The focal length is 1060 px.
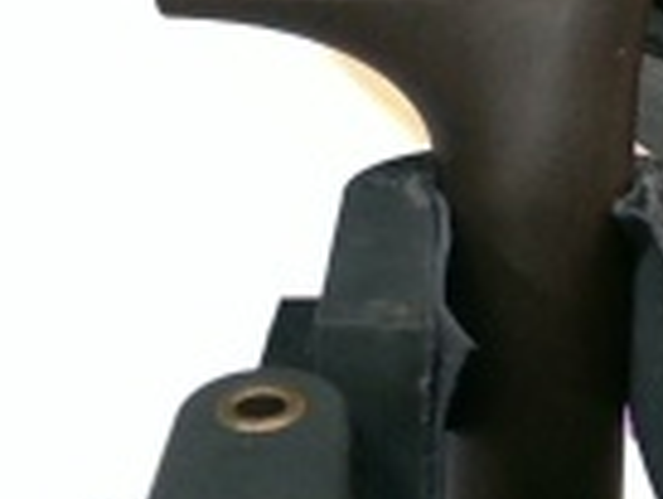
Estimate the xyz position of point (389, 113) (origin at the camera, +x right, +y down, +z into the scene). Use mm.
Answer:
(22, -50, 386)

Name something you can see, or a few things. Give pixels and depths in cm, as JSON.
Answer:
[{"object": "comb", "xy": [558, 89], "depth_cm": 7.8}]

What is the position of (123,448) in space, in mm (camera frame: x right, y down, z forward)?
(-53, 51, 282)

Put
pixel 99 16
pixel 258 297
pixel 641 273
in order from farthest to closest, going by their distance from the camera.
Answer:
1. pixel 99 16
2. pixel 258 297
3. pixel 641 273

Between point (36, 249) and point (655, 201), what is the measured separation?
26.9 centimetres

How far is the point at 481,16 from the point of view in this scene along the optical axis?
78 mm

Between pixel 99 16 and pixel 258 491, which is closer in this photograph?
pixel 258 491

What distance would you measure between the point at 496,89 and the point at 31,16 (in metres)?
0.36

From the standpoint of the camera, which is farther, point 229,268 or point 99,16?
point 99,16

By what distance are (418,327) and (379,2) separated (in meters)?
0.03

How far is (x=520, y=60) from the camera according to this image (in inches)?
3.08

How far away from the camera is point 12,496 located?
272 mm

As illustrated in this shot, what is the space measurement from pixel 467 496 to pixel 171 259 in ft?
0.81

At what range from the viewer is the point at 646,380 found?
0.280ft

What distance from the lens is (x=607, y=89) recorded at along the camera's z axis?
0.08 metres

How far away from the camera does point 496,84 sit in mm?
79

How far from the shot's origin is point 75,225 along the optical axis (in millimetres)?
335

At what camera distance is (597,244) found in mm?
83
